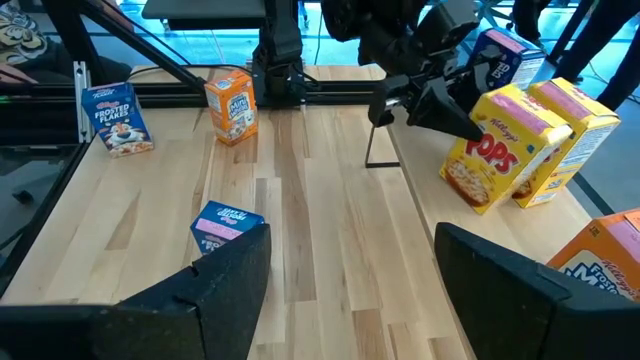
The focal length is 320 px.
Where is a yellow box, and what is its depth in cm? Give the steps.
Location: (490, 165)
Endpoints: (455, 189), (537, 104)
Span in pixels = sqrt((537 - 455)^2 + (189 - 104)^2) = 118 px
Physical span ≈ 12.4 cm
Distance from the camera = focal length * physical span / span in pixels = 320 * 12.4 / 118 = 33.6 cm
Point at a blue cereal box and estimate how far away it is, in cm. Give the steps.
Location: (110, 101)
Endpoints: (104, 86), (128, 154)
Span in pixels = sqrt((128 - 104)^2 + (154 - 86)^2) = 72 px
Physical span ≈ 12.8 cm
Distance from the camera = focal length * physical span / span in pixels = 320 * 12.8 / 72 = 56.9 cm
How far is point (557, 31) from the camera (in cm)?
314.7
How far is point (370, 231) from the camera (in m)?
0.518
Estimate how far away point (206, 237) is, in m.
0.370
